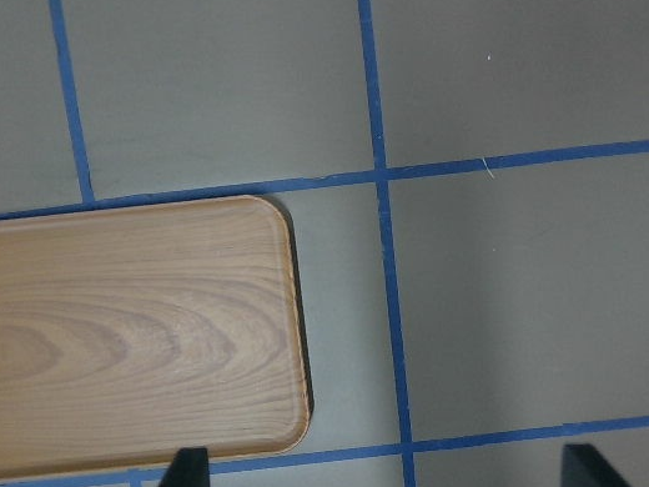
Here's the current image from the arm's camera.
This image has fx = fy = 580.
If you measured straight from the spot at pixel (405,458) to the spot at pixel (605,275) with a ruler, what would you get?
Roughly 237 millimetres.

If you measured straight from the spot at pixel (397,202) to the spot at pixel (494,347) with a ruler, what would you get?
Roughly 152 millimetres.

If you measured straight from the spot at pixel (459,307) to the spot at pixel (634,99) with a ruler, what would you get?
Roughly 223 millimetres.

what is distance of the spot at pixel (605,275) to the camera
Roughly 490 millimetres.

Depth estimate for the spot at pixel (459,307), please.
Roughly 494 millimetres.

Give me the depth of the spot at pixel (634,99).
Roughly 472 millimetres.

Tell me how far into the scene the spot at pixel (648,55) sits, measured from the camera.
Roughly 467 millimetres.

